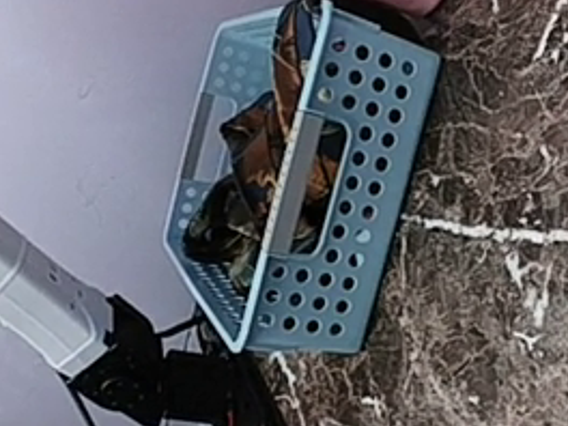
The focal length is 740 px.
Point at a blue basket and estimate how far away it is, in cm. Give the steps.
Location: (371, 82)
Endpoints: (248, 349), (338, 10)
Span in the image = √((338 - 248)² + (349 - 10)²) = 351 px
Physical span ≈ 19.8 cm
Depth = focal length · physical span / span in the image = 740 · 19.8 / 351 = 41.7 cm
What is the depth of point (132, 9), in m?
0.701
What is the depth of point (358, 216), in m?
0.431
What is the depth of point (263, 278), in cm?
40.4
